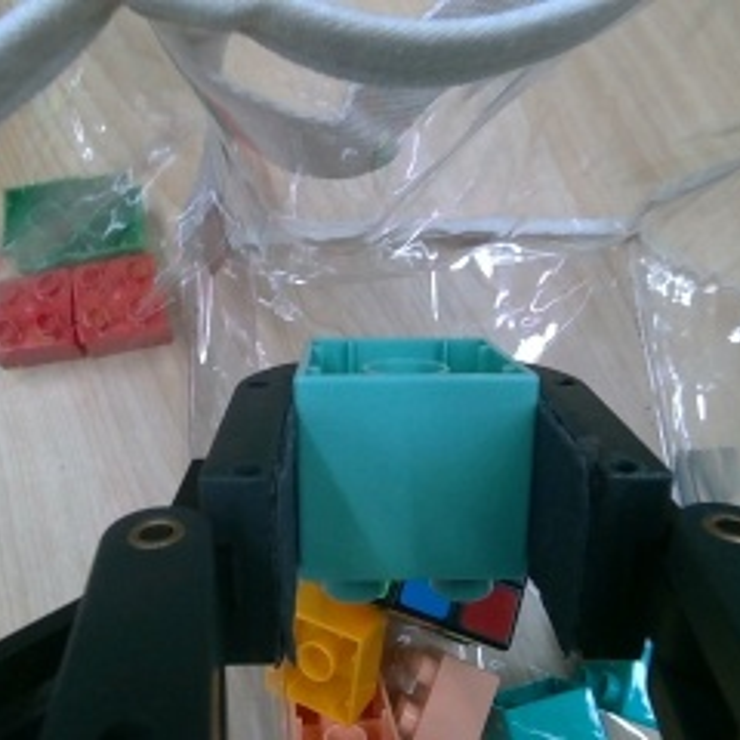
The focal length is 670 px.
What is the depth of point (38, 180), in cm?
28.2
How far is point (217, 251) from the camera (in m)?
0.282
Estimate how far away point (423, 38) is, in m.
0.084
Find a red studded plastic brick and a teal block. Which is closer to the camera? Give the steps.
Red studded plastic brick: pixel (121, 322), depth ≈ 24.9 cm
Teal block: pixel (417, 408), depth ≈ 8.9 cm
Depths: 8.9 < 24.9
Answer: teal block
